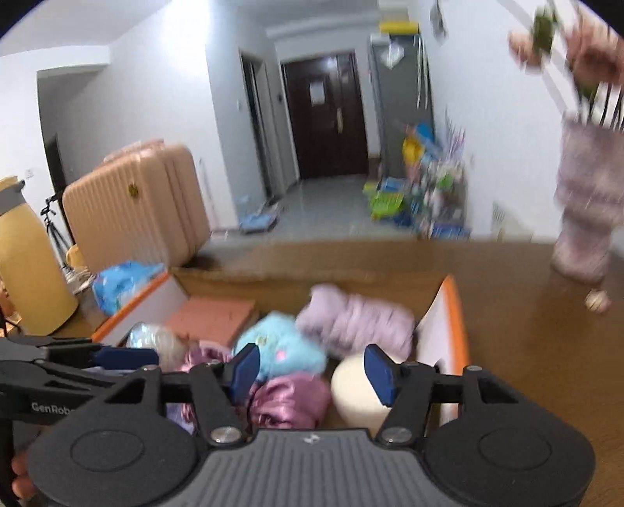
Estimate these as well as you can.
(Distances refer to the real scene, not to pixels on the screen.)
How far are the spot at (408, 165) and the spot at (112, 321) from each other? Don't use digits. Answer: Two hundred fifty-eight centimetres
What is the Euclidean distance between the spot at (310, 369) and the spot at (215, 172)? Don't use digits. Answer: Two hundred seventy-three centimetres
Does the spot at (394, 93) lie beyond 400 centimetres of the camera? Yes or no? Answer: No
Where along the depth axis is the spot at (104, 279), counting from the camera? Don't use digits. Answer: Thirty-nine centimetres
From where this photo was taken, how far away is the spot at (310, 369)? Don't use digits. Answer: Twenty-three centimetres
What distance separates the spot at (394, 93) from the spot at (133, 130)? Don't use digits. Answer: Two hundred seventy-two centimetres
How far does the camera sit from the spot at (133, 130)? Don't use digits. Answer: Two hundred thirty-nine centimetres
